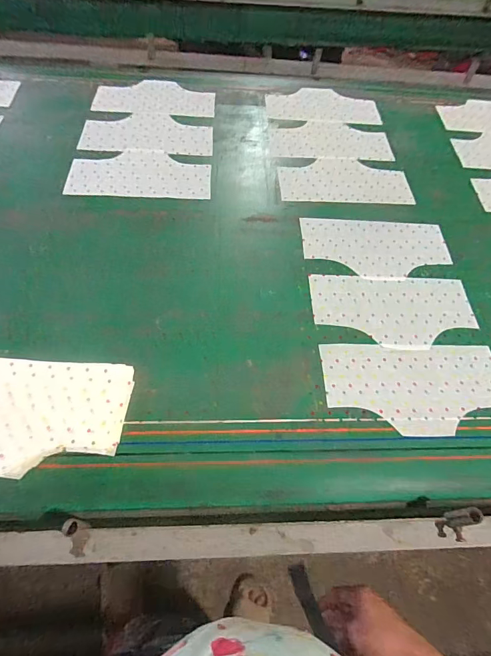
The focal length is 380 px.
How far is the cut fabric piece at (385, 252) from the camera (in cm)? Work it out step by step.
Endpoints: (302, 246), (450, 254)
Physical size ≈ 31.8 cm
Size in pixels = √((450 - 302)² + (254 - 246)²) = 148 px
Distance = focal length × physical size / size in pixels = 380 × 31.8 / 148 = 81.6 cm
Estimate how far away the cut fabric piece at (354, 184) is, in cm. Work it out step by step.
Endpoints: (277, 179), (408, 182)
Physical size ≈ 31.9 cm
Size in pixels = √((408 - 277)² + (182 - 179)²) = 131 px
Distance = focal length × physical size / size in pixels = 380 × 31.9 / 131 = 92.5 cm
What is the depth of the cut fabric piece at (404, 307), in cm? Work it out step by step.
Endpoints: (312, 309), (474, 315)
Physical size ≈ 31.7 cm
Size in pixels = √((474 - 312)² + (315 - 309)²) = 162 px
Distance = focal length × physical size / size in pixels = 380 × 31.7 / 162 = 74.4 cm
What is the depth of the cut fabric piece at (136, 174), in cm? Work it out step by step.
Endpoints: (69, 171), (211, 176)
Physical size ≈ 33.3 cm
Size in pixels = √((211 - 69)² + (176 - 171)²) = 142 px
Distance = focal length × physical size / size in pixels = 380 × 33.3 / 142 = 89.1 cm
